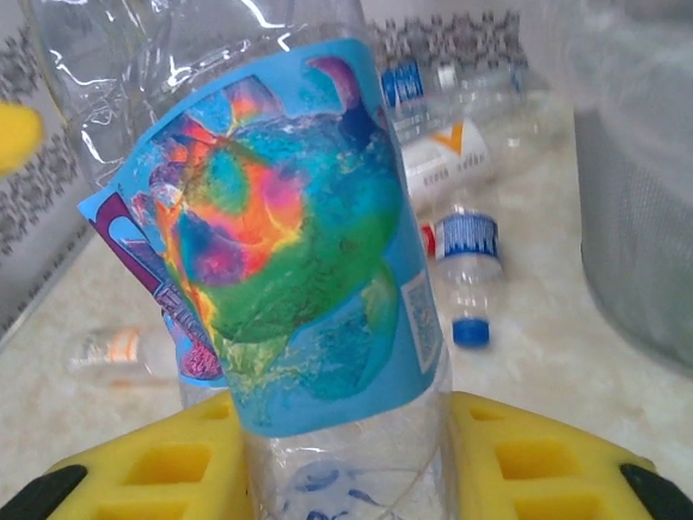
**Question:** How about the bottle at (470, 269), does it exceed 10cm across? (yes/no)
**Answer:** No.

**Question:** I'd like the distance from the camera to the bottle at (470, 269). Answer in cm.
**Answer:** That's 40cm.

